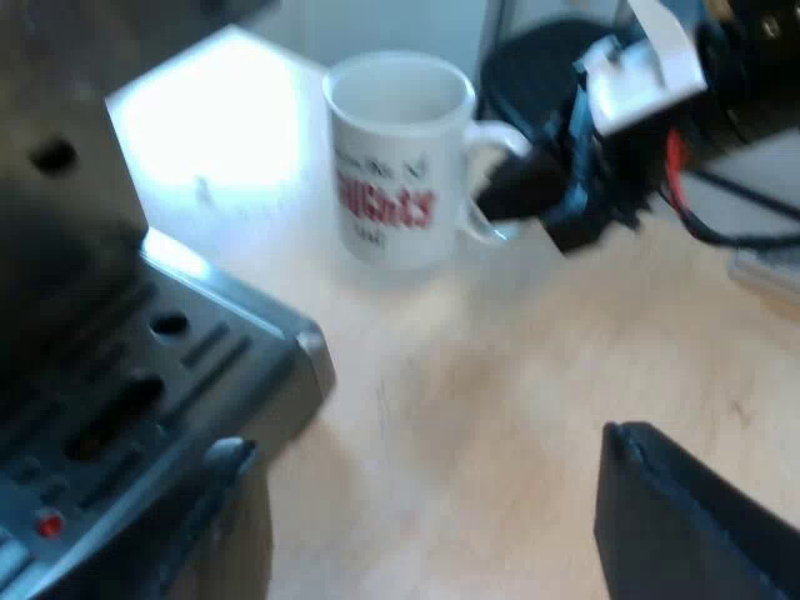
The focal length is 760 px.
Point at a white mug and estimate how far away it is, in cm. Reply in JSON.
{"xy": [406, 131], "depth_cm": 38.3}
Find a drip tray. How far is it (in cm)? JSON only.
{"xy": [163, 374], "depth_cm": 37.3}
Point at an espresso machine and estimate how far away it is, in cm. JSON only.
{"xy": [140, 355], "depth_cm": 37.9}
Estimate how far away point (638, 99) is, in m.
0.330
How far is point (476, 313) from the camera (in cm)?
50.4
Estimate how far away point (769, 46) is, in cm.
29.3
